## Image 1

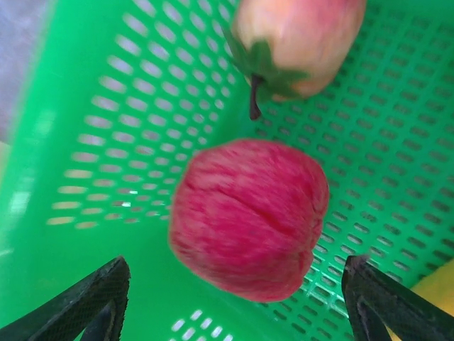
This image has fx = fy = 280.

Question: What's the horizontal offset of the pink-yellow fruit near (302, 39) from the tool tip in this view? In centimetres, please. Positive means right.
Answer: 2.2

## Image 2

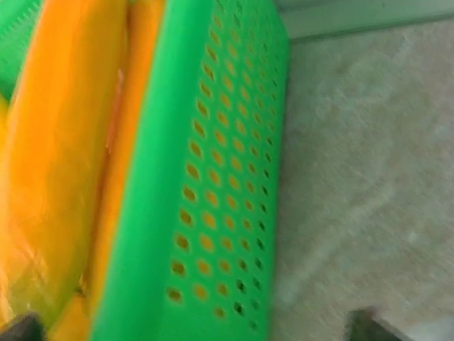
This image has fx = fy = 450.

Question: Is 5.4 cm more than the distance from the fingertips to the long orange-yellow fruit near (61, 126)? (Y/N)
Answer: N

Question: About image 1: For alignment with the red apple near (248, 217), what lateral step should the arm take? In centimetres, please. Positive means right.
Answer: 0.5

